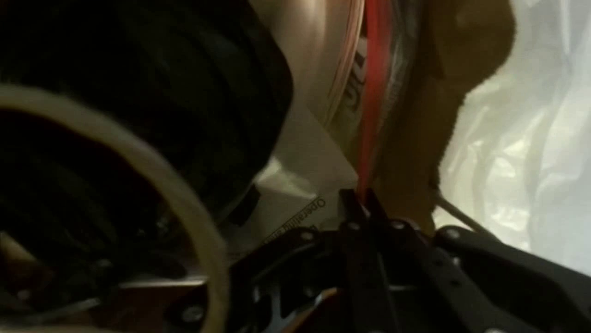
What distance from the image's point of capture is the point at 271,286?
100mm

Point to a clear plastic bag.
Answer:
(378, 83)

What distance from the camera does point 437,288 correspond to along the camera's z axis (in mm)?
87

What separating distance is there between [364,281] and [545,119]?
13.7 centimetres

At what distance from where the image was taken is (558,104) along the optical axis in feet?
0.526

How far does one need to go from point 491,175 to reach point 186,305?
0.533 feet

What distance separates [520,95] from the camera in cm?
17.2

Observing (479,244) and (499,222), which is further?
(499,222)

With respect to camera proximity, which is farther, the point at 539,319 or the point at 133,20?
the point at 133,20

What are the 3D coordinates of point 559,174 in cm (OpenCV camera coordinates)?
(12.7, 0.3, 16.5)

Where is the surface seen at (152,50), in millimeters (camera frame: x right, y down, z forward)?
(-62, -50, 145)

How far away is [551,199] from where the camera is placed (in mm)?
167

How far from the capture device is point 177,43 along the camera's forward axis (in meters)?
0.147

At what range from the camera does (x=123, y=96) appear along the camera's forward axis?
147mm

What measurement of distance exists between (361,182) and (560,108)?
3.95 inches

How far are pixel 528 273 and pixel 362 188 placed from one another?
0.074m

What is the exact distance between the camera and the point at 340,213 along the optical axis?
0.510ft

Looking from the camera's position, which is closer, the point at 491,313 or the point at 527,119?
the point at 491,313
